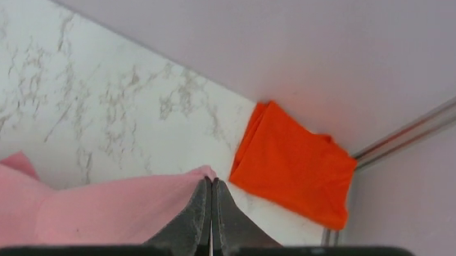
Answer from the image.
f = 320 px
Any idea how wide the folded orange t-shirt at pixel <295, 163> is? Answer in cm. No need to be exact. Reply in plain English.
Close to 22 cm.
